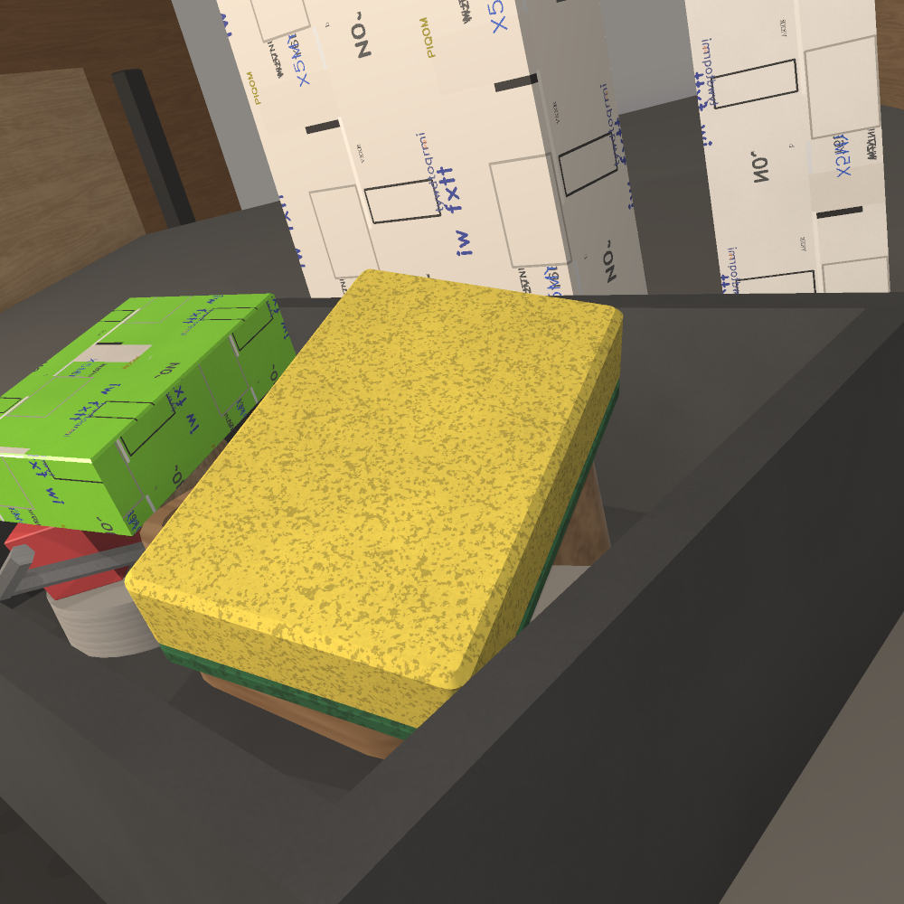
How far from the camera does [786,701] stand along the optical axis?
18.4cm

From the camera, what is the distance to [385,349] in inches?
8.56

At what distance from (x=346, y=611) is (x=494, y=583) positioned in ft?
0.090

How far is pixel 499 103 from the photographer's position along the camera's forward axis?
13.88 inches

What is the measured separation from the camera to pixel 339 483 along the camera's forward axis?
0.615 ft

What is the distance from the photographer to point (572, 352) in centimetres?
21.0

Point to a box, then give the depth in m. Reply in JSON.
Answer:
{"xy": [135, 409], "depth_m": 0.271}

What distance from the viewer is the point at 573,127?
36.3 cm

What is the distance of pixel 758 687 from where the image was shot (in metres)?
0.173

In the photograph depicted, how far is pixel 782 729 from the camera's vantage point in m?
0.184

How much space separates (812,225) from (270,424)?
0.749 ft

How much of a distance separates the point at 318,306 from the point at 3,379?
51.6 cm

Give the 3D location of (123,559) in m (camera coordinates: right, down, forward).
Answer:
(-0.106, 0.035, 0.293)

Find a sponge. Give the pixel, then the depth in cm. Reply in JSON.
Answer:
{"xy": [389, 500], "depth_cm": 18.3}

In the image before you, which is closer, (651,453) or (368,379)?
(368,379)

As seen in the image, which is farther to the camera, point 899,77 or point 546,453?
point 899,77

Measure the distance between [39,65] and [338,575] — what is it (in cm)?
452.0

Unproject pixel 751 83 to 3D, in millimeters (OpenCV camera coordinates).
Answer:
(105, -129, 317)
